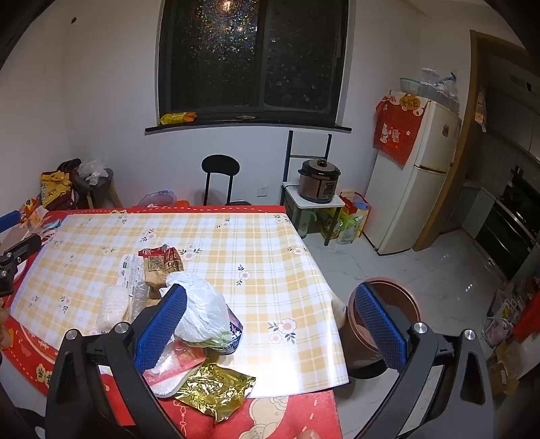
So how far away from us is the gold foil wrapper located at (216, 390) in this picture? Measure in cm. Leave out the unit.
27.9
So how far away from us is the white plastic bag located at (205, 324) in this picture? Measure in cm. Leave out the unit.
28.9
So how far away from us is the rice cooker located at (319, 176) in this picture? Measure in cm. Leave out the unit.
129.7
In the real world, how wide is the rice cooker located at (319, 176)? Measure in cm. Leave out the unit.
25.5
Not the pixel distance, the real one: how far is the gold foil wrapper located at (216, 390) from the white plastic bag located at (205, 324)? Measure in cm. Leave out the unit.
14.6
